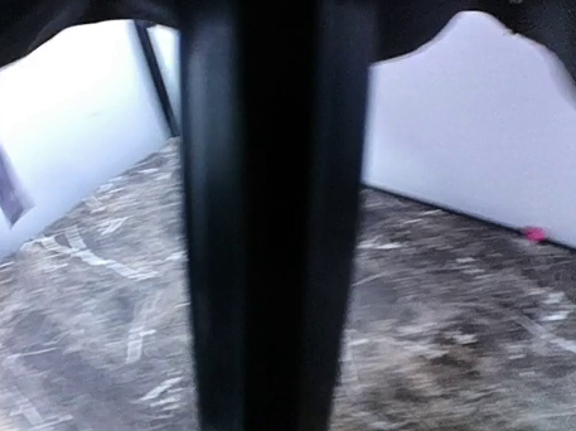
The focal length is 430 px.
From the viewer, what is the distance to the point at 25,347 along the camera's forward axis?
468 millimetres

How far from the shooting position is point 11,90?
603 millimetres

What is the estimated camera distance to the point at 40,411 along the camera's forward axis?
39.3 cm

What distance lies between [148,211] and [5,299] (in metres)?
0.269

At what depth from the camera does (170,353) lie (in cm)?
44.4

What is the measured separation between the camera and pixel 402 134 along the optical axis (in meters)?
0.558

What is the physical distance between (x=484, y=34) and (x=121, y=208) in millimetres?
592

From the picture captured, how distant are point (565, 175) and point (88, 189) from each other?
0.796 m

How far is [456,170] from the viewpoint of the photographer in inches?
21.11

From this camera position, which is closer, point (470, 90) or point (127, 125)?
point (470, 90)

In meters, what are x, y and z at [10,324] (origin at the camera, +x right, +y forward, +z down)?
(-0.380, 0.501, 0.158)

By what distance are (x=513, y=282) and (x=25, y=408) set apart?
0.568 meters

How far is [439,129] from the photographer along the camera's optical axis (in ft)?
1.701

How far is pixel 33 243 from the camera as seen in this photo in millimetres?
642

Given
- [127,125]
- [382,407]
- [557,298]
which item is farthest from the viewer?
[127,125]

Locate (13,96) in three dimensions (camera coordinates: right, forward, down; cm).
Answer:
(-46.3, 60.7, -19.8)

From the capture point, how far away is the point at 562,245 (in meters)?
0.471

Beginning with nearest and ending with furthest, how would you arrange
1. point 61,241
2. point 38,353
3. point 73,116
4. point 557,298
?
point 557,298 < point 38,353 < point 61,241 < point 73,116

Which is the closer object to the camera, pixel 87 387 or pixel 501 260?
pixel 87 387

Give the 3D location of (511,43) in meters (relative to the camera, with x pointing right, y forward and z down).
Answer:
(0.242, 0.396, -0.179)

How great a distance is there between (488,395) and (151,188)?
0.593 metres

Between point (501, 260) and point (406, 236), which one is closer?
point (501, 260)

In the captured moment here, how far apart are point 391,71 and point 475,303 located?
0.294m
